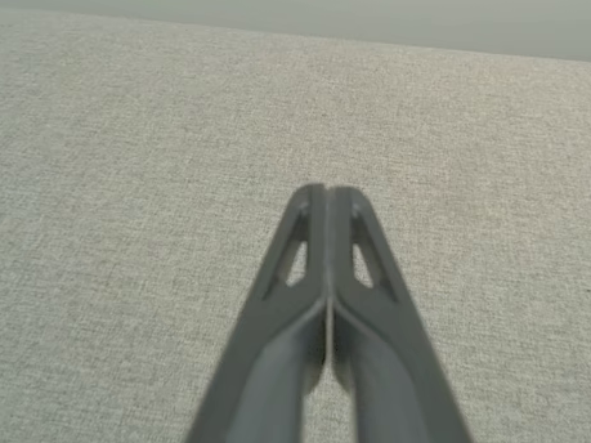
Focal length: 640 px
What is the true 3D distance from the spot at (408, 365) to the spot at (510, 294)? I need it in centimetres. ~21.2 centimeters
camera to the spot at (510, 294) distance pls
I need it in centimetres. That's 27.1 centimeters.
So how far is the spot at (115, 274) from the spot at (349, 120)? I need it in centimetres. Around 16.0 centimeters.
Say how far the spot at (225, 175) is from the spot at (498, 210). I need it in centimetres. ~13.6 centimeters
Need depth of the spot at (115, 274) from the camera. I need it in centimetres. Its depth is about 27.2 centimeters.
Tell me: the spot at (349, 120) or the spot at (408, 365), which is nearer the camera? It's the spot at (408, 365).
